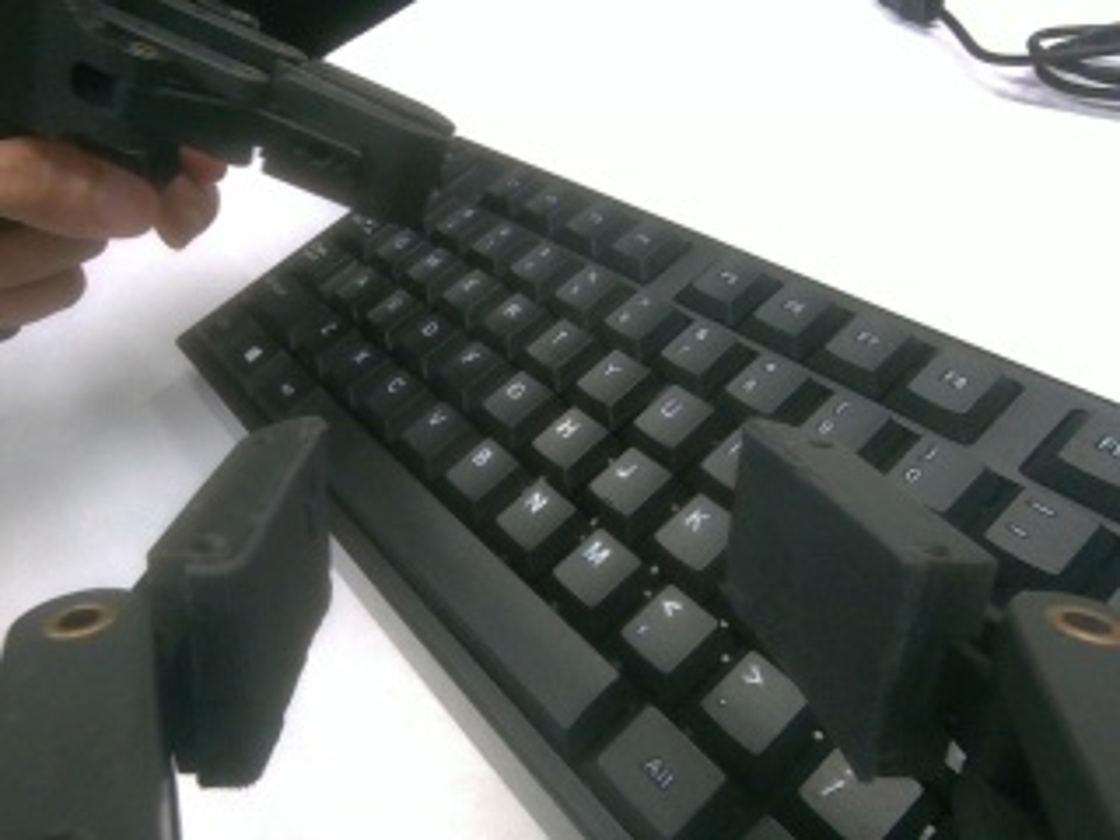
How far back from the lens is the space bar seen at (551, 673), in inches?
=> It's 5.6 in away.
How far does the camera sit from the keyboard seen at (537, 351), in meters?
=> Looks like 0.195 m.
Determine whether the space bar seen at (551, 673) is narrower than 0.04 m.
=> yes
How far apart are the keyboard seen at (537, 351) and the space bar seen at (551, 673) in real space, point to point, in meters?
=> 0.084 m
